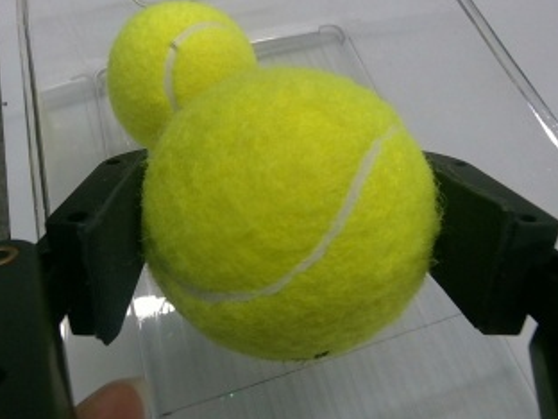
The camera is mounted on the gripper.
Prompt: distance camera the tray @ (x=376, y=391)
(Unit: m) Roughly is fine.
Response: approximately 0.16 meters

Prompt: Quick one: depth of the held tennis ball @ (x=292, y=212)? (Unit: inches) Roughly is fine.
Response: approximately 3 inches

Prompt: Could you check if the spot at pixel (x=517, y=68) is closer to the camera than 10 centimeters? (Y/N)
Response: N

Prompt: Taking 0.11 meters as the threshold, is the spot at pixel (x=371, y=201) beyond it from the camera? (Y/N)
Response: N

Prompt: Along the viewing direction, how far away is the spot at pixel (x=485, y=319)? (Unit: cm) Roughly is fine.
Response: approximately 9 centimeters

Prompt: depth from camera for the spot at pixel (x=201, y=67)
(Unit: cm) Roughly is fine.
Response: approximately 14 centimeters

